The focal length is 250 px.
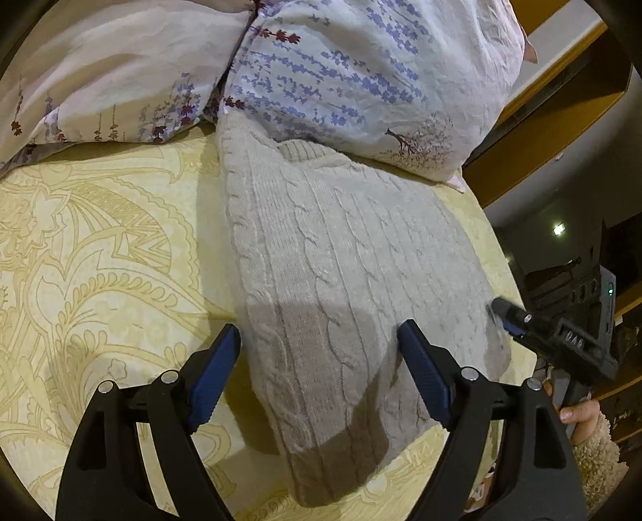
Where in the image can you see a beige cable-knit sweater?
(341, 256)

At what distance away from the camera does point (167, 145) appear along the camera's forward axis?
15.8cm

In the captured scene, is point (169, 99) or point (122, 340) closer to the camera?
point (122, 340)

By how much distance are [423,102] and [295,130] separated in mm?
131

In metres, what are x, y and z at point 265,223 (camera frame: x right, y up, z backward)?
(-0.026, 0.018, -0.119)

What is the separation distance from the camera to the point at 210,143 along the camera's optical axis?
0.180m

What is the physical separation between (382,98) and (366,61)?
0.133 ft

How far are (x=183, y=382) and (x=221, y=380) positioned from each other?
0.061ft

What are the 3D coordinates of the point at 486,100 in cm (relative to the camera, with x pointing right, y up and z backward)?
(21.5, 20.4, -21.3)

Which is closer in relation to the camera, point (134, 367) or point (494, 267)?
point (134, 367)

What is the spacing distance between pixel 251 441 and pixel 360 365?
0.074 meters

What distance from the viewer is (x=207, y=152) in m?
0.172

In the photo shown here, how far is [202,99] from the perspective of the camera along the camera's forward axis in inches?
5.85

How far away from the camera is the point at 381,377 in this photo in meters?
0.108

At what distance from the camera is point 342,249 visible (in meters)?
0.132

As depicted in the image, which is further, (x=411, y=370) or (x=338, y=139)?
(x=338, y=139)

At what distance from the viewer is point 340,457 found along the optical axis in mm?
87

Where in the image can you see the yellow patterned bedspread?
(100, 249)

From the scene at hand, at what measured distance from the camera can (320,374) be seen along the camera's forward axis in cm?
9.8
